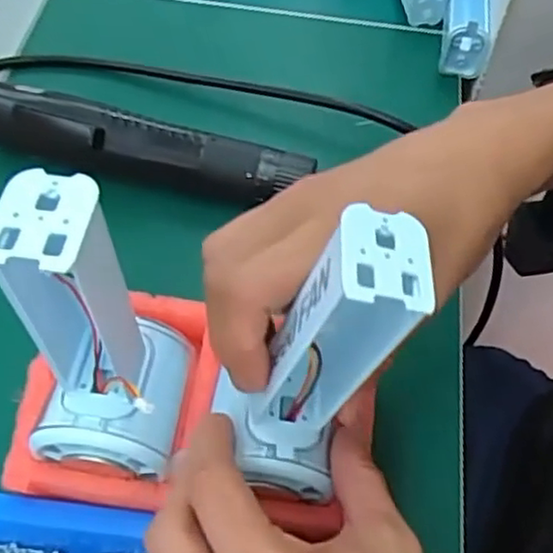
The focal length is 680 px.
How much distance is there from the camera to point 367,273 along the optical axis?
177 mm

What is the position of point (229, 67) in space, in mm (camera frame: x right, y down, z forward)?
(-36, -161, 527)

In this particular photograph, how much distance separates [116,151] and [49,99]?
0.161 feet

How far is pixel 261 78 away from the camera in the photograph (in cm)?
52.7

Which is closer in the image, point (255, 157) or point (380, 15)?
point (255, 157)

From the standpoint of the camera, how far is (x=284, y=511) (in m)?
0.264

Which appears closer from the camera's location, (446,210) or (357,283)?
(357,283)

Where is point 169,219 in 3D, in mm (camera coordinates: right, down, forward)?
(-62, -33, 392)

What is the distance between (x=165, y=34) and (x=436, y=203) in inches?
13.87

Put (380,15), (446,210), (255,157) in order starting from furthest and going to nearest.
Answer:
(380,15)
(255,157)
(446,210)

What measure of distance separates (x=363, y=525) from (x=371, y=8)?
0.397 metres

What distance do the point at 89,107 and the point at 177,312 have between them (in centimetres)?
14.6

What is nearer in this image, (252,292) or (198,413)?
(252,292)

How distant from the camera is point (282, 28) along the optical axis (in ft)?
1.647

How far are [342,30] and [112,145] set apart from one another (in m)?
0.210

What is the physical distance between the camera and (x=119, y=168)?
390 mm

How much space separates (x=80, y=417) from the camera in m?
0.252

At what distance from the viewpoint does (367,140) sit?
432 millimetres

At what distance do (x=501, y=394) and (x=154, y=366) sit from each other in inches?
11.29

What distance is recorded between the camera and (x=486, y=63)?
440mm

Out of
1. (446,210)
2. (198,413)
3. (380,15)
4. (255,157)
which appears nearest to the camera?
(446,210)

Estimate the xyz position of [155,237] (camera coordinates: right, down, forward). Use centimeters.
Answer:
(-7.0, -2.2, 39.5)

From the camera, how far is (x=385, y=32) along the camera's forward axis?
1.618 feet
